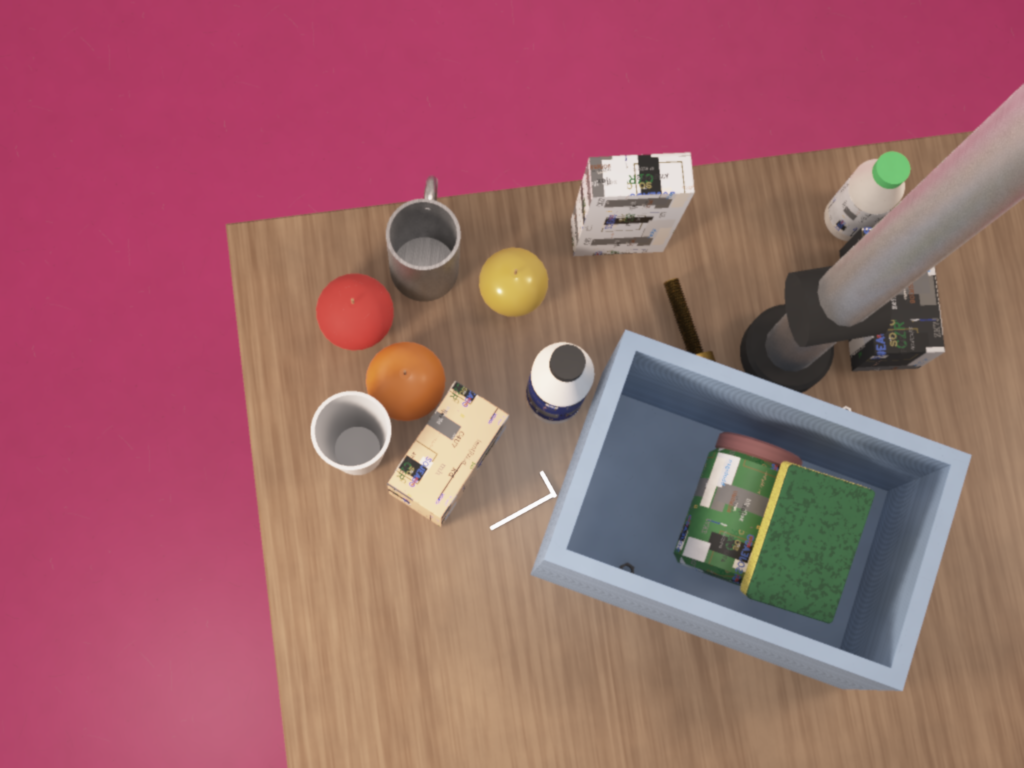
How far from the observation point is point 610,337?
134.0cm

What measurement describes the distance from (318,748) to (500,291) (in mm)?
437

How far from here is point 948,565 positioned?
131.2 cm

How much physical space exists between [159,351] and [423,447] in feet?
3.577

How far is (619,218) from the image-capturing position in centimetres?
124.8

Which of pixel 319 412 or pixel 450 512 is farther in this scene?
pixel 450 512

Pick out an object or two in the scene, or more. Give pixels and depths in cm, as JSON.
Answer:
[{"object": "sponge", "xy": [807, 542], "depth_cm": 114.5}, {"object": "mug", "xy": [423, 246], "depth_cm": 134.4}]

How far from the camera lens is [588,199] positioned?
1.215 metres

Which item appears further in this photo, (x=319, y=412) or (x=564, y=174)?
(x=564, y=174)

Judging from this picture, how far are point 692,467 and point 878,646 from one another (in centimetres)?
24.0

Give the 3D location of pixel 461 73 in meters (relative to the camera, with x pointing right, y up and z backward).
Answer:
(-0.083, 0.510, -2.332)

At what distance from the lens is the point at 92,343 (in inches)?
87.00

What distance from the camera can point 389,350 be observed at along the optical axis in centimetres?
126.9

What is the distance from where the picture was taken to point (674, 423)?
1323mm

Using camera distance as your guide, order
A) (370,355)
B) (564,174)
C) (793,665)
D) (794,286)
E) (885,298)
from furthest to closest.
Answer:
(564,174)
(370,355)
(793,665)
(794,286)
(885,298)

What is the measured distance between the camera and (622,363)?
1.160 meters

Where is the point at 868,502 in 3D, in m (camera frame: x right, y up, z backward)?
(0.288, -0.096, -1.147)

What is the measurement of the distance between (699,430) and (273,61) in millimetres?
1279
